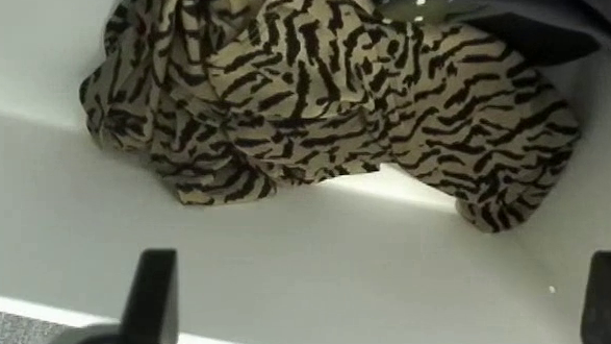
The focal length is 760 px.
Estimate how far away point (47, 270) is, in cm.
32.0
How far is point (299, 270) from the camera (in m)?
0.35
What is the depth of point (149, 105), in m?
0.36
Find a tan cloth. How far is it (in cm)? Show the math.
Position in the image: (321, 90)
Endpoints: (102, 60), (568, 102)
Span in pixels = √((568 − 102)² + (102 − 60)²) = 468 px
Physical span ≈ 22.7 cm
Distance = focal length × physical span / span in pixels = 760 × 22.7 / 468 = 36.9 cm
